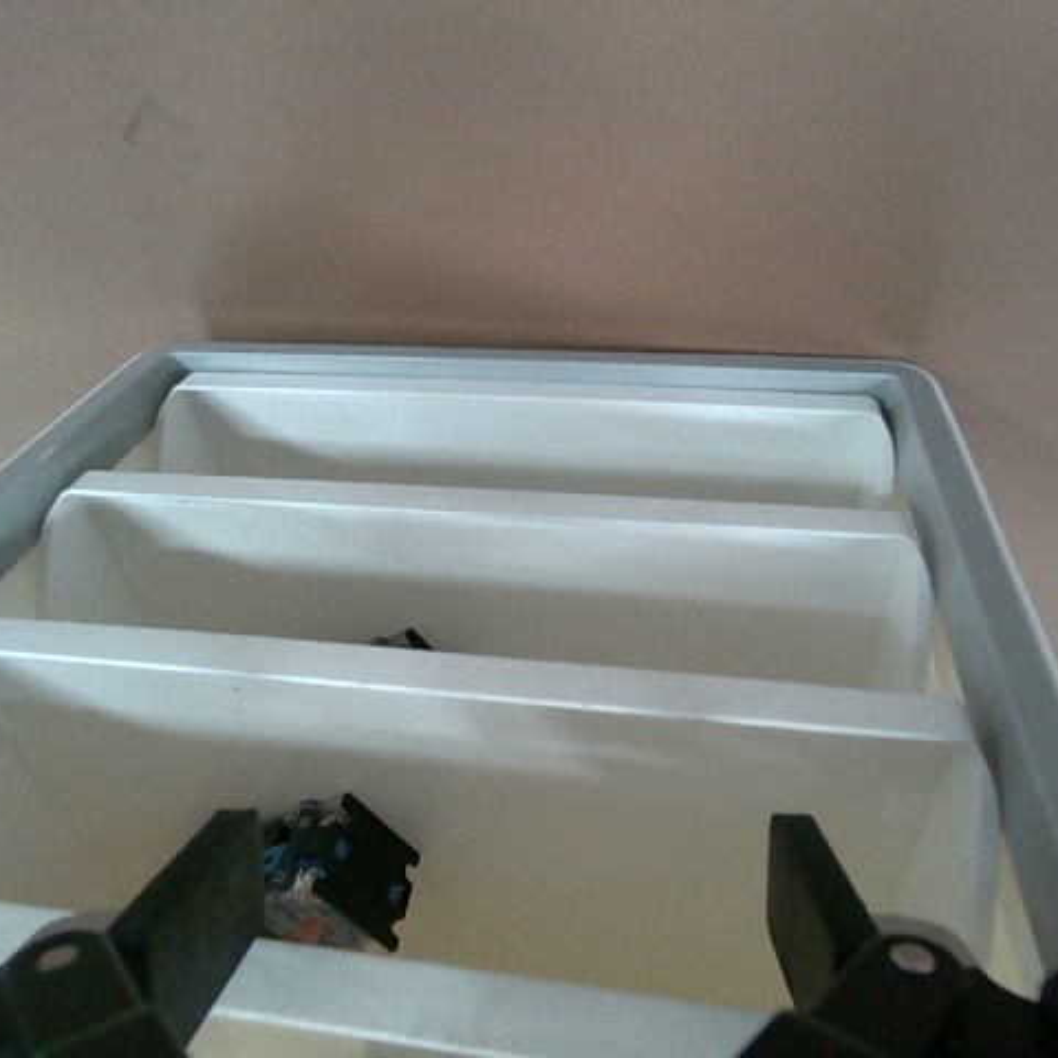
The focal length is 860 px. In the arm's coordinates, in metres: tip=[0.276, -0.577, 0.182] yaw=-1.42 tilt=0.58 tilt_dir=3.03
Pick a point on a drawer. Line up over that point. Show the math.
Drawer: pixel (521, 1008)
Going straight down, the gripper lands at: (555, 701)
Error right in the picture: about 0.005 m, ignoring height (the point only appears left of the landing spot because of the viewpoint)
Error up in the picture: about -0.007 m
Picture right, in the arm's axes = (cos(yaw), sin(yaw)) = (cos(-1.42), sin(-1.42)) = (0.150, -0.989)
Picture up, in the arm's axes = (-sin(yaw), cos(yaw)) = (0.989, 0.150)
Move = error right * picture right + error up * picture up = 0.005 * (0.150, -0.989) + (-0.007) * (0.989, 0.150) = (-0.006, -0.006) m
New position = tip + move = (0.276, -0.577) + (-0.006, -0.006) = (0.270, -0.583) m
Distance to move = sqrt((-0.006)^2 + (-0.006)^2) = 0.008 m
Lined up before the move (within 0.02 m)? 0.008 < 0.02, so yes
